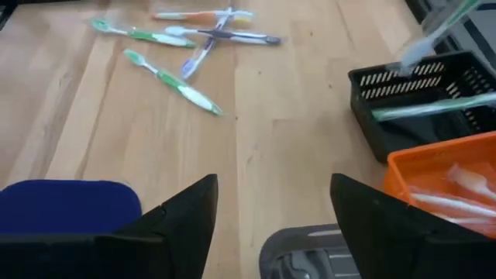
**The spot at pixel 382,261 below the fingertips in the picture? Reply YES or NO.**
YES.

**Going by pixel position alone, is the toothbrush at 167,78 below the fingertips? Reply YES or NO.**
NO.

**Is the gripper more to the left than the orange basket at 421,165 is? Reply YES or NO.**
YES.

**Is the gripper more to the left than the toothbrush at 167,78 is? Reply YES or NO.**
NO.

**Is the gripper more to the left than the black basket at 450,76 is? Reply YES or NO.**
YES.

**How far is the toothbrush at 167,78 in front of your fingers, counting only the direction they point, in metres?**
0.275 metres.

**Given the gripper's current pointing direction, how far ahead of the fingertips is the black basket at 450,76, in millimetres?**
227 millimetres.

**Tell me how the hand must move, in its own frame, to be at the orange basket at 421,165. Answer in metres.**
0.167 metres to the right, 0.058 metres down and 0.136 metres forward.

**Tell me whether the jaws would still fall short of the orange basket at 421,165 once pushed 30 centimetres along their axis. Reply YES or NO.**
NO.

